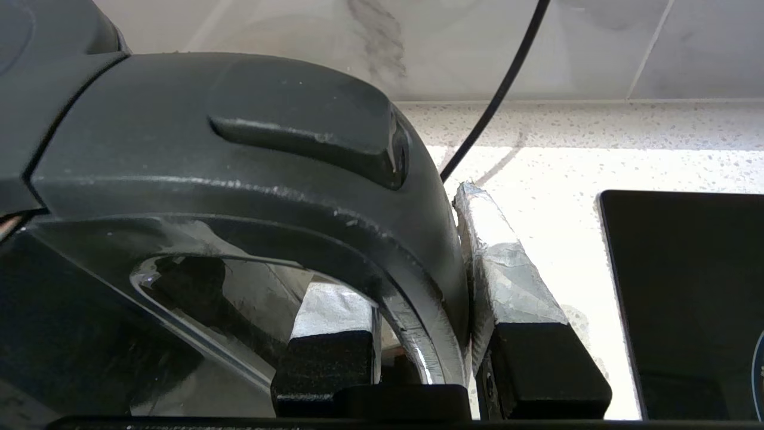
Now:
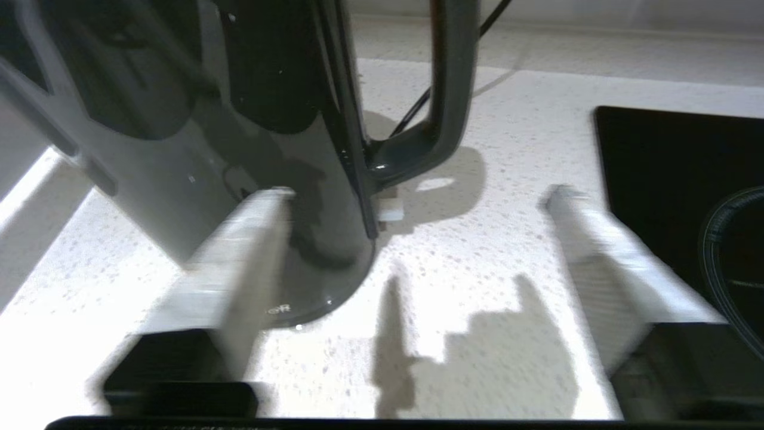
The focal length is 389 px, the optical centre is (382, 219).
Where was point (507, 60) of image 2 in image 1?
[500, 139]
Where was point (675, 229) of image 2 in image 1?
[712, 352]
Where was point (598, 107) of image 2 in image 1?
[604, 192]
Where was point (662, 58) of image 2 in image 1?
[674, 128]
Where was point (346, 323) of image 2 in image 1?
out of view
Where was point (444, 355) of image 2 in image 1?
out of view
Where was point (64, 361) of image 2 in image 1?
out of view
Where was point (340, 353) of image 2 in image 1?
out of view
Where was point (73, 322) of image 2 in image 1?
out of view
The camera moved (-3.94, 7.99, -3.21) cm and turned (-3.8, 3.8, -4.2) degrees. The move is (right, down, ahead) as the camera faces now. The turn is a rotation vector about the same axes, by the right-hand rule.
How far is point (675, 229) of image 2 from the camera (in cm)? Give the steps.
Same point in image 1: (712, 352)
Lens distortion: small
With the camera's turn undone = (712, 352) rotated by (3.8, -3.8, 4.2) degrees = (655, 339)
Shift in y = 339 - 229 = 110 px
Pixels from centre = 339 - 219 = 120 px
Depth = (focal length * move down - pixels from centre * move ahead) / shift = (389 * 7.99 - 120 * (-3.21)) / 110 = (3108.11 - (-385.2)) / 110 = 3493.31 / 110 = 31.8 cm
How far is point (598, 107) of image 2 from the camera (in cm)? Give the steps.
Same point in image 1: (604, 192)
Lens distortion: small
With the camera's turn undone = (604, 192) rotated by (3.8, -3.8, 4.2) degrees = (574, 182)
Shift in y = 182 - 107 = 75 px
Pixels from centre = 182 - 219 = -37 px
Depth = (focal length * move down - pixels from centre * move ahead) / shift = (389 * 7.99 - (-37) * (-3.21)) / 75 = (3108.11 - 118.77) / 75 = 2989.34 / 75 = 39.9 cm
